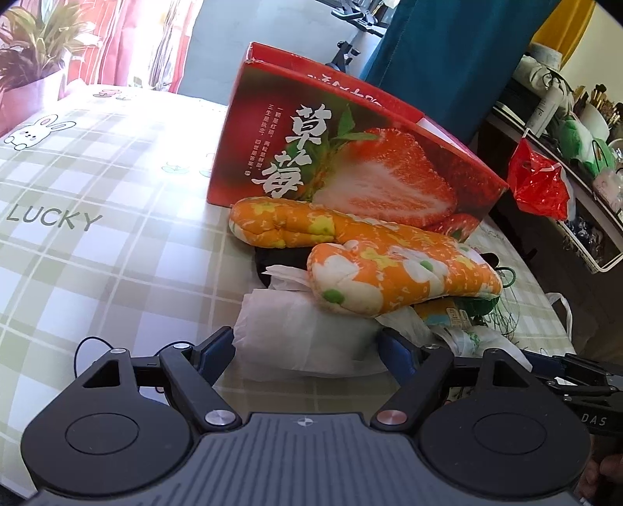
Which one is more distant from the lens: the green-and-white checked tablecloth seen at [97, 233] or the spot at [183, 71]?
=> The spot at [183, 71]
Which one is more distant from the lens: the spot at [264, 79] or the spot at [214, 401]?
=> The spot at [264, 79]
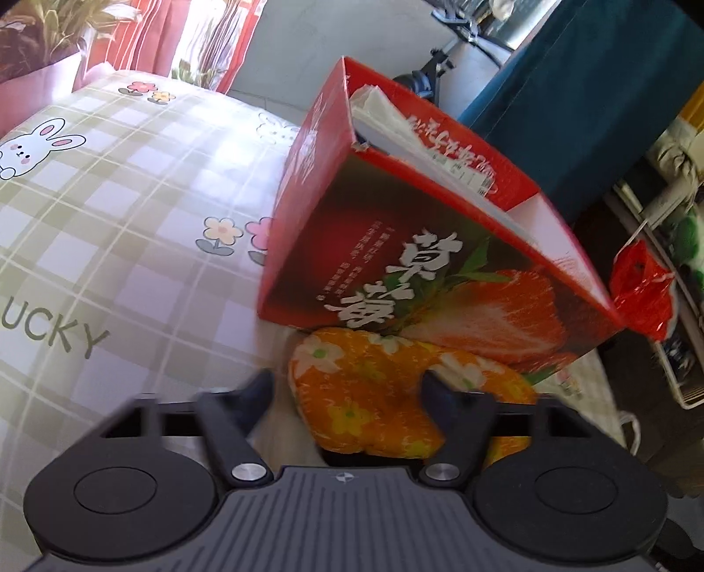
Which one is more distant from the lens: the checked bedcover seen at [132, 211] or the spot at [476, 67]?
=> The spot at [476, 67]
Which one is more distant from the lens: the spot at [416, 49] or the strawberry box seen at [423, 247]?
=> The spot at [416, 49]
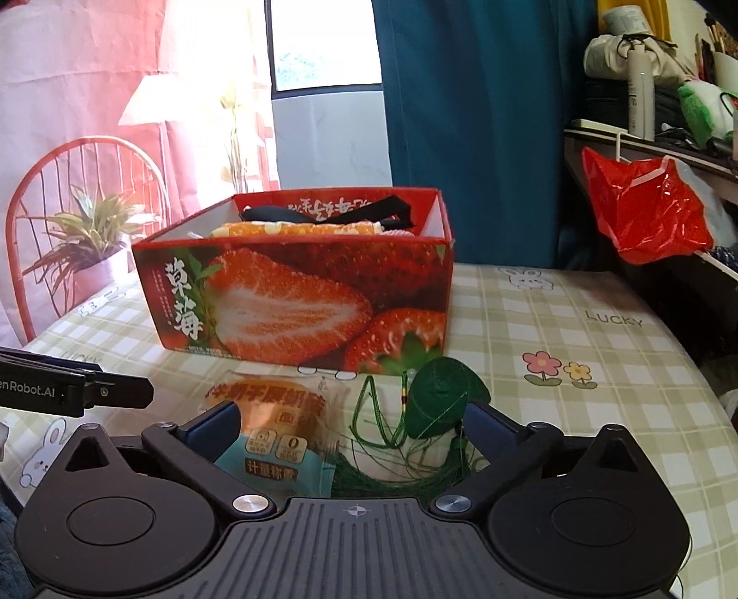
Which one is more distant from the lens: the red chair seen at [87, 183] or the green tasselled pouch seen at [443, 400]?
=> The red chair
Which one is more distant from the lens: the potted plant seen at [87, 239] or the spot at [350, 77]?
=> The spot at [350, 77]
